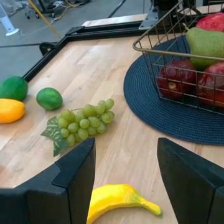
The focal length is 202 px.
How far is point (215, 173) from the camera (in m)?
0.066
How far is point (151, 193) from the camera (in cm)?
27.8
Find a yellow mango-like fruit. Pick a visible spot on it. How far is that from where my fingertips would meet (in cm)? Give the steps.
Where the fingertips would meet: at (126, 148), depth ≈ 11.0 cm
Yellow mango-like fruit: at (2, 111), depth ≈ 46.3 cm
Ahead = object depth − fingertip depth = 46.3 − 11.0 = 35.3 cm
Right of the fingertips ≈ -25.3 cm
Down from the fingertips ≈ -2.5 cm
Straight-line distance = √(ahead² + right² + down²) = √(35.3² + (-25.3)² + (-2.5)²) = 43.5 cm
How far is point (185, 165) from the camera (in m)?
0.074
